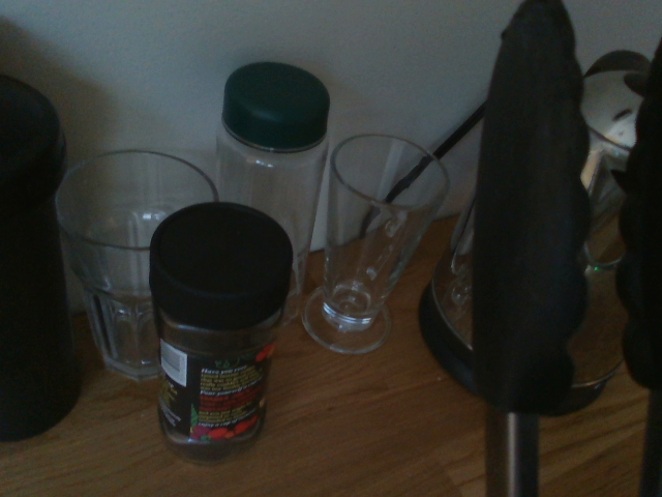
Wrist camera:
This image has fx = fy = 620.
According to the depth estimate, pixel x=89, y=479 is 36.9 cm from the camera.
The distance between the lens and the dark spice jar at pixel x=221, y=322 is 28.4 cm.
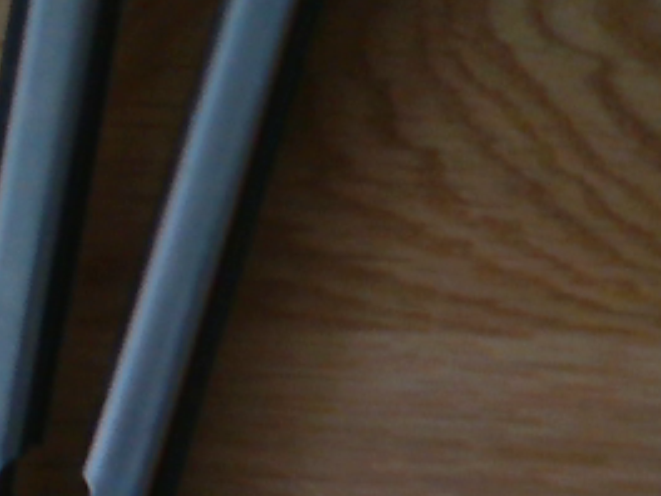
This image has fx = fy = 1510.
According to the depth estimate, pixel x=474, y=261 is 19.9 cm from the camera.
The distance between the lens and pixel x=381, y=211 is 19.9 cm.
